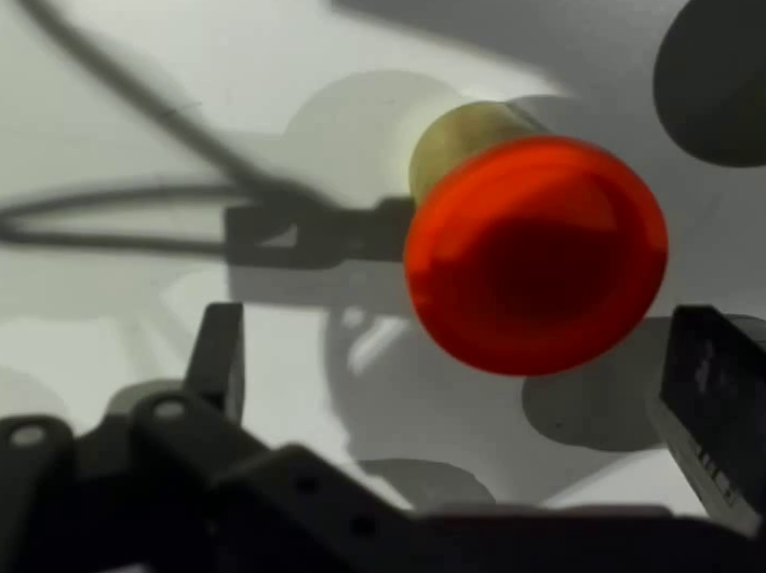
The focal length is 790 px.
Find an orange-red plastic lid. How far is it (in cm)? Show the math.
Location: (534, 259)
Edges: (418, 314), (653, 197)
Size in pixels = √((653 - 418)² + (314 - 197)²) = 263 px
Real size ≈ 4.8 cm
Distance = focal length × real size / size in pixels = 790 × 4.8 / 263 = 14.4 cm
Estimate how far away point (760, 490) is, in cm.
12.9
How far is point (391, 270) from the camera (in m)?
0.219
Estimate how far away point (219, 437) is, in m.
0.108
